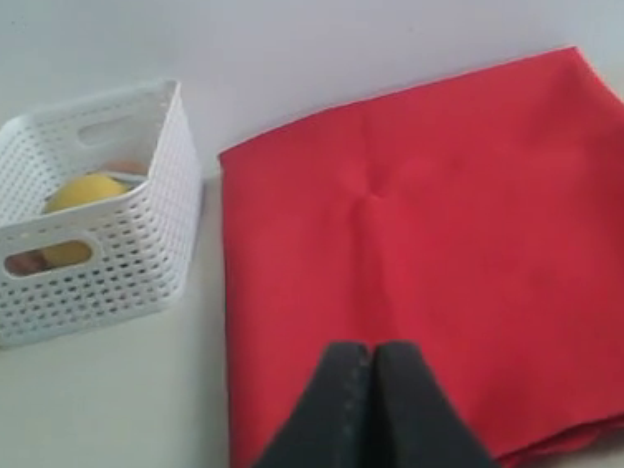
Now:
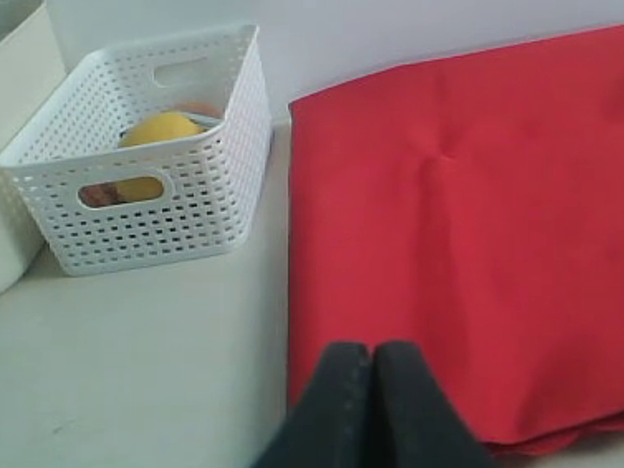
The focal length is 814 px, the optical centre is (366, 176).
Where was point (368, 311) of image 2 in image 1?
[307, 357]
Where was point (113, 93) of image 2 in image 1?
[36, 158]
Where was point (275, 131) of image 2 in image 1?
[206, 184]
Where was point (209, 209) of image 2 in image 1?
[140, 267]
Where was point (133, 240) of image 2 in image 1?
[64, 306]
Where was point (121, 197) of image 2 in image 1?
[49, 263]
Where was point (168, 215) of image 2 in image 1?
[98, 278]
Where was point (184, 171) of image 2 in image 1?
[112, 232]
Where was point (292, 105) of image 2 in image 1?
[221, 156]
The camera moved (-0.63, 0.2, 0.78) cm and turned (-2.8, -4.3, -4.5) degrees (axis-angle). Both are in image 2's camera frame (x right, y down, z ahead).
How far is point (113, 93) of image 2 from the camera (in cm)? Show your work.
In image 1: (36, 158)
Lens distortion: small
With the camera's turn undone = (36, 158) rotated by (2.8, 4.3, 4.5) degrees = (108, 96)
Disparity in x = 108 - 113 = -5 px, too small to triangulate
Depth by eye ≈ 68.7 cm
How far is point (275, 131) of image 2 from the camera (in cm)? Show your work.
In image 1: (206, 184)
Lens distortion: small
With the camera's turn undone = (206, 184) rotated by (2.8, 4.3, 4.5) degrees = (270, 134)
Disparity in x = 270 - 275 = -5 px, too small to triangulate
Depth by eye ≈ 69.4 cm
